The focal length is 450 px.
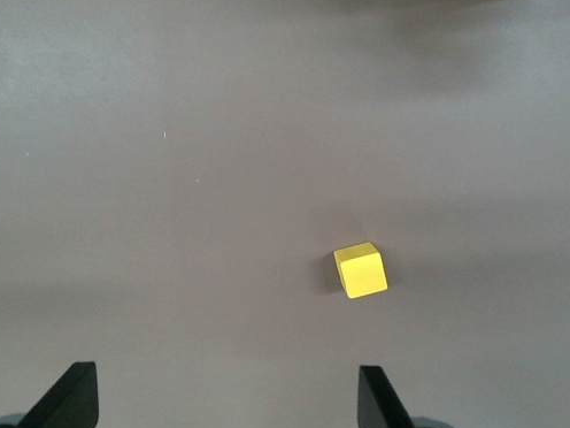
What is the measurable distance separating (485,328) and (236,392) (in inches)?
13.77

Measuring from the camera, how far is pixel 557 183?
0.57 m

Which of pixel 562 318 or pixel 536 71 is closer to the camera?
pixel 536 71

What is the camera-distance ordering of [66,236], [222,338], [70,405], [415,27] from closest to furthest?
[70,405] < [415,27] < [66,236] < [222,338]

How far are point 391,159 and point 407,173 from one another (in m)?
0.03

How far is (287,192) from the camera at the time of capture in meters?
0.56

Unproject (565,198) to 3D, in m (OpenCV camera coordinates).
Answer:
(0.352, -0.020, 0.573)

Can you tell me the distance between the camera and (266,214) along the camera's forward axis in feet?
1.84

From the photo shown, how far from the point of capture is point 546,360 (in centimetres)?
62.1

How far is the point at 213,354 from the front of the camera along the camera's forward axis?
600 millimetres

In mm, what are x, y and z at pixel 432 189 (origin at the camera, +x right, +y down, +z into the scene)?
(183, -31, 564)

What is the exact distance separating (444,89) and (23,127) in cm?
51.0

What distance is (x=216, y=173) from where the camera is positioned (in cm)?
54.7

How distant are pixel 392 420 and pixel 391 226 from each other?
18.49 inches

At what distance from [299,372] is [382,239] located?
21.4cm

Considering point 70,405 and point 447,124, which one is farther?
point 447,124

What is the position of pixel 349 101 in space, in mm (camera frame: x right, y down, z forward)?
(77, -134, 536)

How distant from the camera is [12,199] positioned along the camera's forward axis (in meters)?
0.54

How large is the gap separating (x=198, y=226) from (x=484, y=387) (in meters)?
0.45

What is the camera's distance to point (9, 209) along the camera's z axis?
544 mm

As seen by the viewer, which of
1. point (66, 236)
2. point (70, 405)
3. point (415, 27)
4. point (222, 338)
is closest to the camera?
point (70, 405)

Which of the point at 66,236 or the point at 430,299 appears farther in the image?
the point at 430,299

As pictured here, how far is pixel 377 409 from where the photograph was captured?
12.3cm
